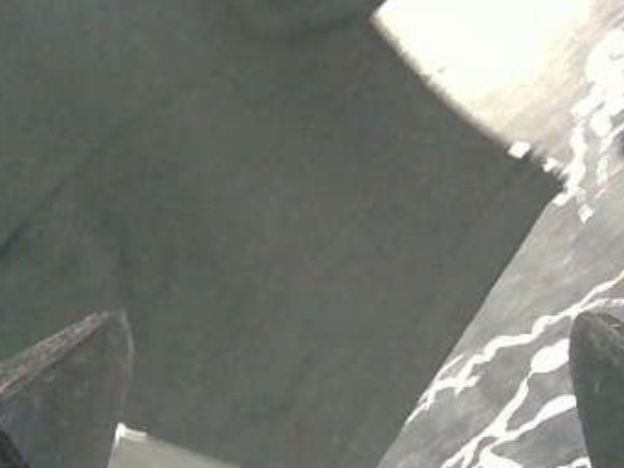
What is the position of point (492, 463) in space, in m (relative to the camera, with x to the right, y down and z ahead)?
(0.089, 0.113, 0.388)

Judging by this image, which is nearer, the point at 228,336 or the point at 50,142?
the point at 50,142

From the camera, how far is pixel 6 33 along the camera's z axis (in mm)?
299

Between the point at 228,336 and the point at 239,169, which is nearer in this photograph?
the point at 239,169

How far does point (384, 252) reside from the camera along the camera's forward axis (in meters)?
0.339

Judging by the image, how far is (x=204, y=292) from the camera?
1.136ft

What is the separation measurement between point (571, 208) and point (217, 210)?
0.491 feet

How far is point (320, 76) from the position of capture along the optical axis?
0.308 m

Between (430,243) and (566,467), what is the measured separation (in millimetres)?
144

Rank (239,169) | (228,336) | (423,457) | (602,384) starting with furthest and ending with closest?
(423,457), (228,336), (239,169), (602,384)

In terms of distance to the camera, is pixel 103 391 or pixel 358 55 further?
pixel 358 55

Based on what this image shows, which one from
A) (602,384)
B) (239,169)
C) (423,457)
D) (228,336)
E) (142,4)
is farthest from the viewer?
(423,457)

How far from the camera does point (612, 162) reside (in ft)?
1.071

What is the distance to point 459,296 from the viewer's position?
349 millimetres

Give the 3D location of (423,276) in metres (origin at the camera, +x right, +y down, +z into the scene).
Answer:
(0.049, 0.018, 0.344)

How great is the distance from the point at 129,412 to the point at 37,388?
274 mm

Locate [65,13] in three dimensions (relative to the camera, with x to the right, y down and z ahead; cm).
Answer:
(-9.0, -8.1, 29.7)

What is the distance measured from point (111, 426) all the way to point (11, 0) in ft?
0.678

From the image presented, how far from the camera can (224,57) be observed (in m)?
0.304

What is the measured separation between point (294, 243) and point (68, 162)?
0.096m

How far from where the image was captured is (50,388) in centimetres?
11.3

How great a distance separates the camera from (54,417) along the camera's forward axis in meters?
0.115

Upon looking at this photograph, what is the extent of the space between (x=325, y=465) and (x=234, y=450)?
4.5cm
